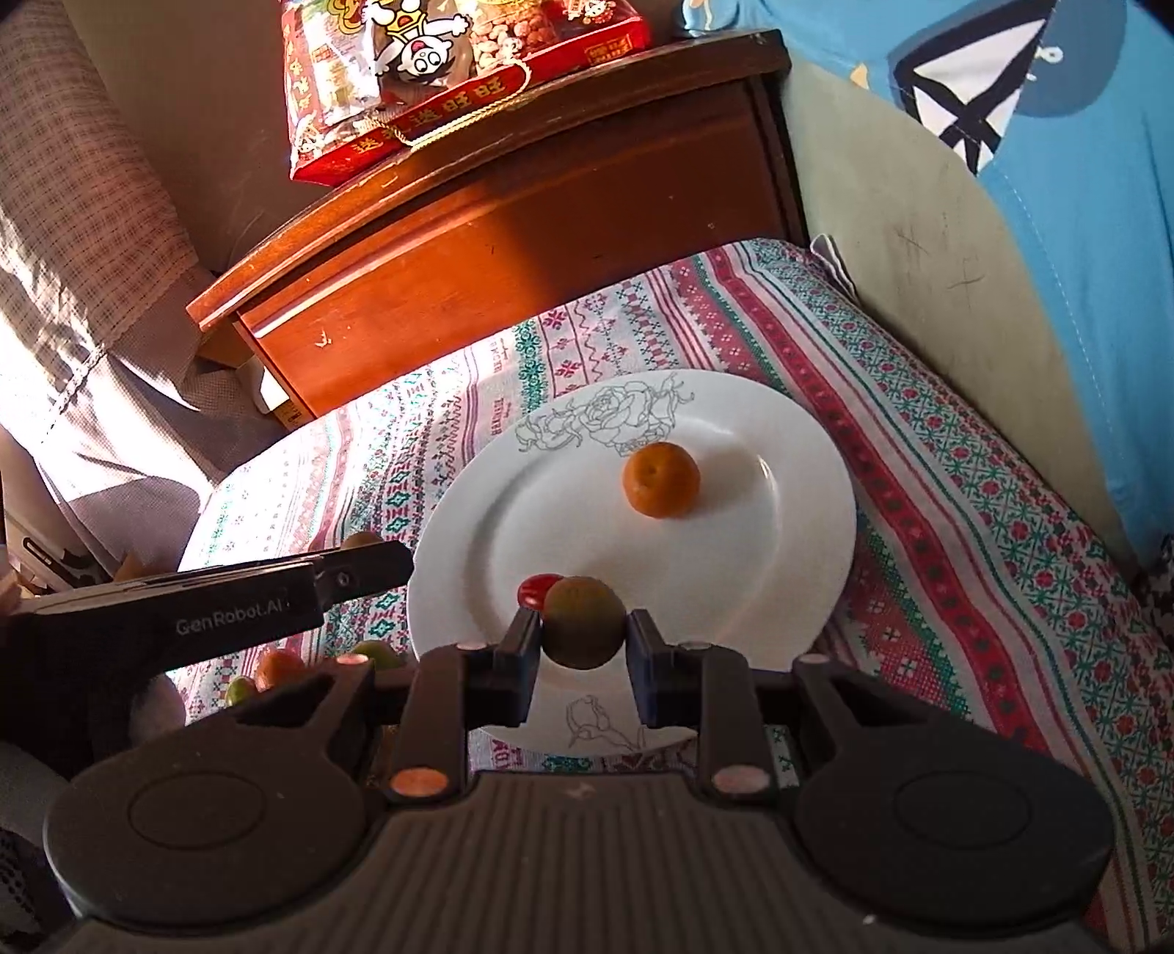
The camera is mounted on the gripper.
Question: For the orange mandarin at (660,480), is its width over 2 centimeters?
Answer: yes

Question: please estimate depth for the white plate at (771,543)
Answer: In camera coordinates, the white plate at (771,543) has a depth of 20.5 centimeters.

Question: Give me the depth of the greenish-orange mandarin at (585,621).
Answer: From the lens, the greenish-orange mandarin at (585,621) is about 13.5 centimeters away.

